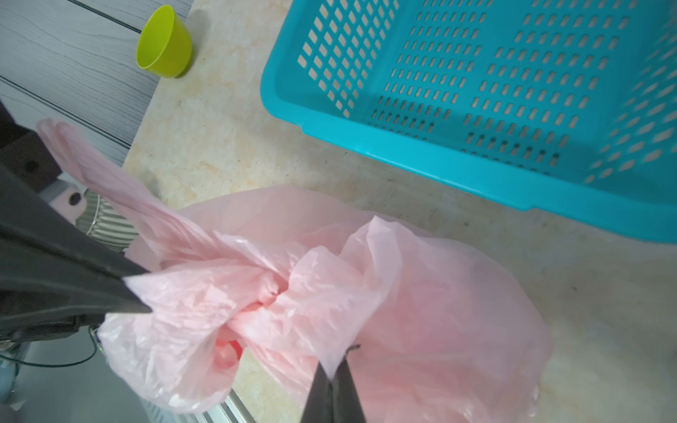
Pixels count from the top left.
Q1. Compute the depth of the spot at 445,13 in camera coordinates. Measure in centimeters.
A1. 23.2 centimeters

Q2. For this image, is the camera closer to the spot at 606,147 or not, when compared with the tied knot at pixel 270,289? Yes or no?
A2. No

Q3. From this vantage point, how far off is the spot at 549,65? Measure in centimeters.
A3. 18.8 centimeters

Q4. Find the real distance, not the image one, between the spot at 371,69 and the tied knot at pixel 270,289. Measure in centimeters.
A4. 23.7 centimeters

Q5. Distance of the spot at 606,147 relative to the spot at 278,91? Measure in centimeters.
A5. 23.4 centimeters

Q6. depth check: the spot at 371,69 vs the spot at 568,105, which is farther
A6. The spot at 371,69

